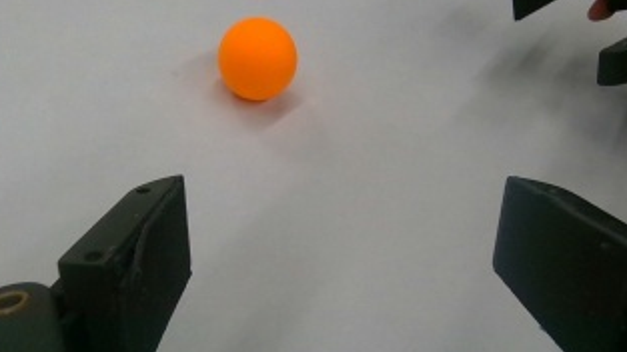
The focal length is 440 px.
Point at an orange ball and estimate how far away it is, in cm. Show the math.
Position in the image: (259, 55)
Opposite edges: (258, 19), (258, 101)
Span in pixels = 101 - 19 = 82 px
Actual span ≈ 4.0 cm
Depth = focal length * actual span / span in pixels = 440 * 4.0 / 82 = 21.5 cm
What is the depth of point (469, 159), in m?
0.247
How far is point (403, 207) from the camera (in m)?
0.216
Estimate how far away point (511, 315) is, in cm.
19.5
